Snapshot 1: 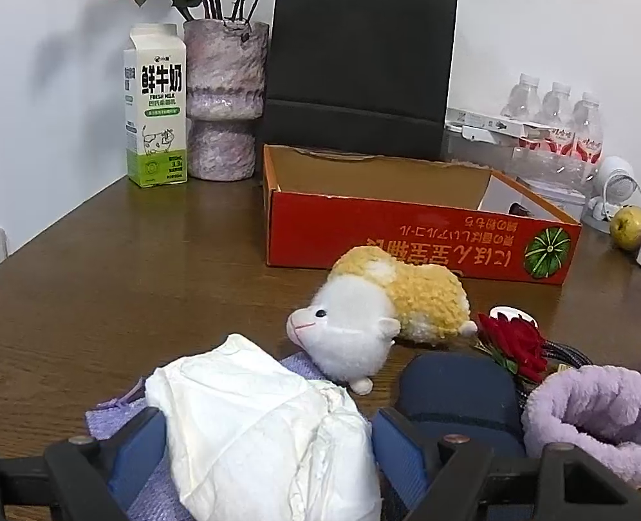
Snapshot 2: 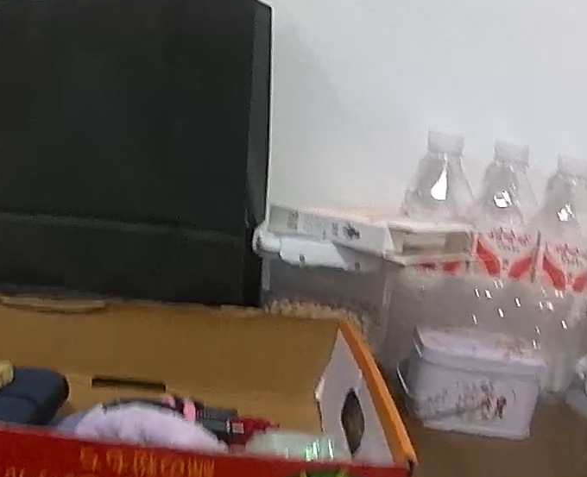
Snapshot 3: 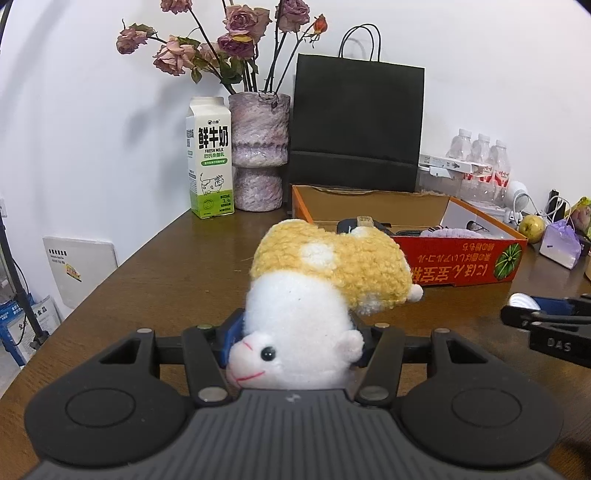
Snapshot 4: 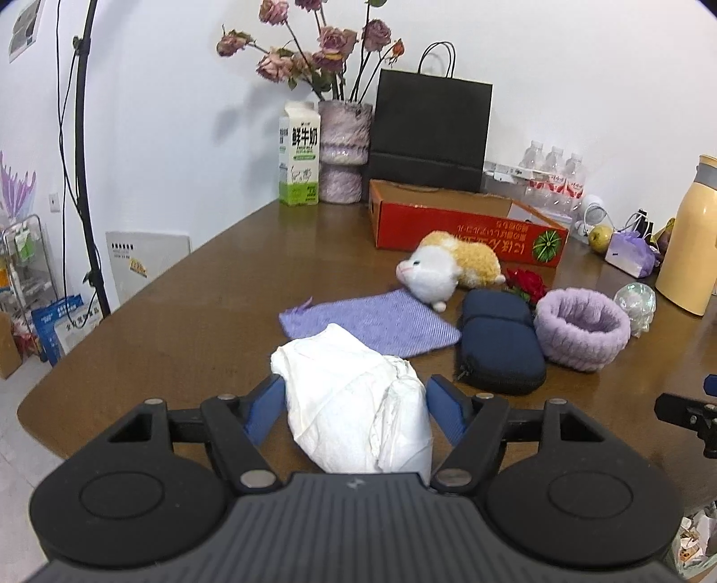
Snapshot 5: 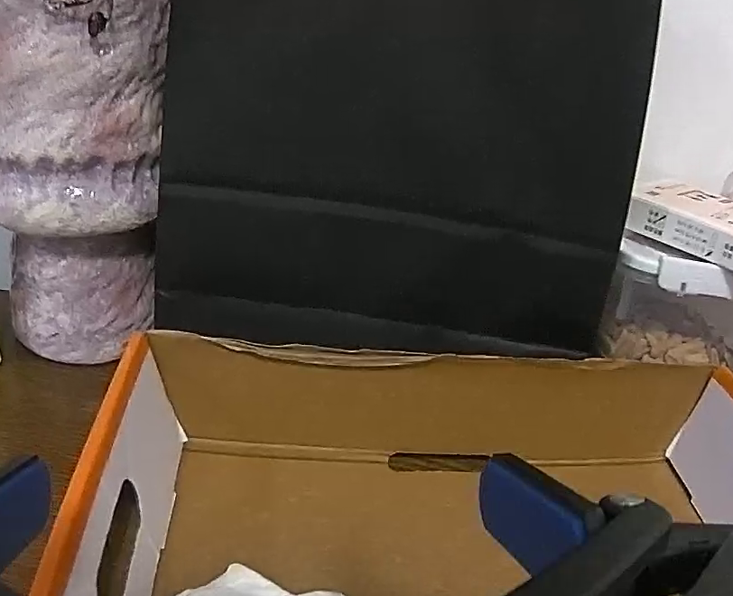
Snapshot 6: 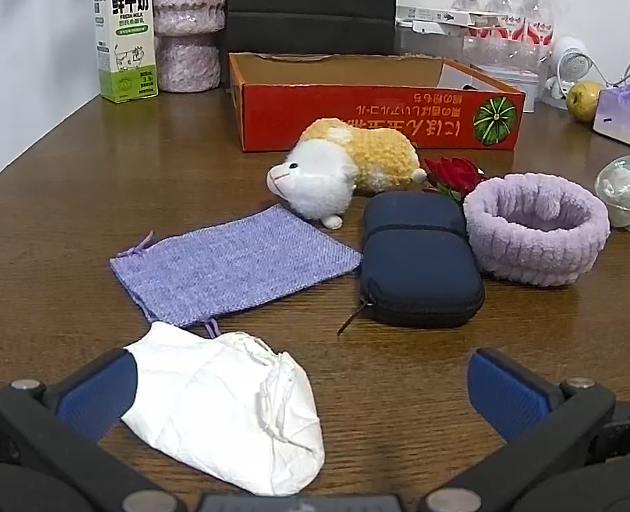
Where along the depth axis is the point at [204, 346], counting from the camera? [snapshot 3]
8.5 cm
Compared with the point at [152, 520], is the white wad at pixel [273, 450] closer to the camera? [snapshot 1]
yes
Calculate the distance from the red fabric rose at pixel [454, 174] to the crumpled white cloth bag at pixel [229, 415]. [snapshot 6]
25.2 cm
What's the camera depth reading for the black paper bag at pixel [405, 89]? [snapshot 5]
32.8 cm
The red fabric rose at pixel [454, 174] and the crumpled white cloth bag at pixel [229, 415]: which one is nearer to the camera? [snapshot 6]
the crumpled white cloth bag
